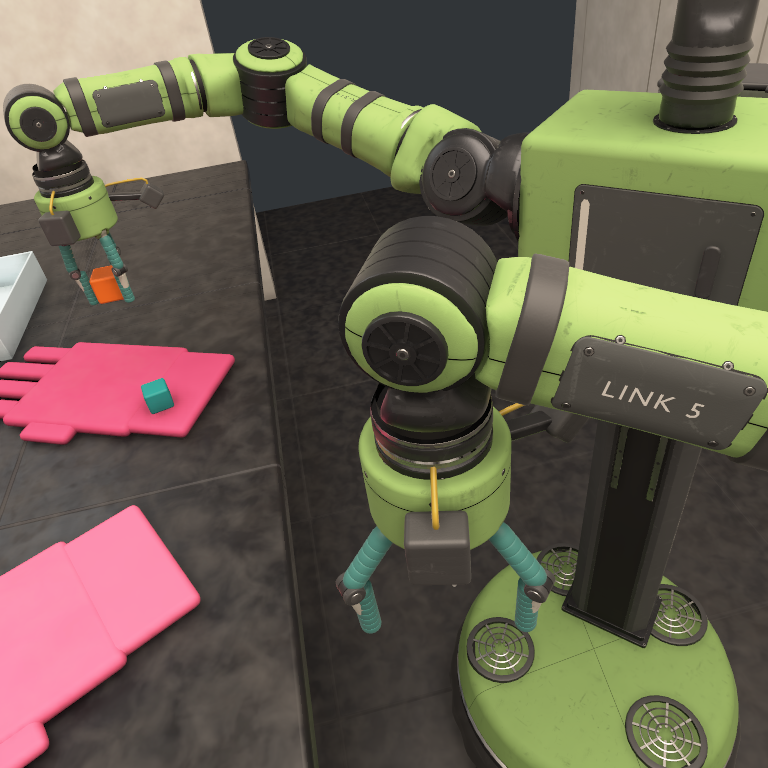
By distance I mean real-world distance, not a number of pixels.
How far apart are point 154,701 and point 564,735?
0.814 metres

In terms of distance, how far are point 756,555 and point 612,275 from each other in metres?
1.393

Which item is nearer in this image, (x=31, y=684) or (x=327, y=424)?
(x=31, y=684)

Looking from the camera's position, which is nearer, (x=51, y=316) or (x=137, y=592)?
(x=137, y=592)

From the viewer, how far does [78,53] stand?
217.8cm

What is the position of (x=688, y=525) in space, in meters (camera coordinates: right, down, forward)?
(0.848, 0.394, 1.725)

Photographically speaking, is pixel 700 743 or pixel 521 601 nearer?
pixel 521 601

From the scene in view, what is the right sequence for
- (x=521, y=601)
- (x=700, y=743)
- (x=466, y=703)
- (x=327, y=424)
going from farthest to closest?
(x=327, y=424) > (x=466, y=703) > (x=700, y=743) > (x=521, y=601)

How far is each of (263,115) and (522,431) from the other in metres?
0.599

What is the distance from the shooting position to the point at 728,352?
238mm

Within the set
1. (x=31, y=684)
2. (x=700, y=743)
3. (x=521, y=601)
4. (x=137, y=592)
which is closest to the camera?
(x=521, y=601)

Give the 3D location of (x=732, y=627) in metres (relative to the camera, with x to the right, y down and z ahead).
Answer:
(0.840, 0.587, 1.493)

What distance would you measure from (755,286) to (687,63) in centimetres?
19.6

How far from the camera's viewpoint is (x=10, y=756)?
60.4 centimetres

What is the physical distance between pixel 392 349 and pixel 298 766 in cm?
50.7

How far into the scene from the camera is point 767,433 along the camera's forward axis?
0.246 meters

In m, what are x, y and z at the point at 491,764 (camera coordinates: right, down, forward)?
(0.209, 0.740, 1.205)

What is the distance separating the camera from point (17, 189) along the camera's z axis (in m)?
2.405

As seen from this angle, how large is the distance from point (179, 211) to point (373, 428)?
5.014 feet

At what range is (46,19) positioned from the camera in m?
2.101

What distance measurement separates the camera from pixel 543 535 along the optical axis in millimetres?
1753

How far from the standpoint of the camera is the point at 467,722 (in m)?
1.266

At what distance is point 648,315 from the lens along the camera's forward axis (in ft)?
0.801
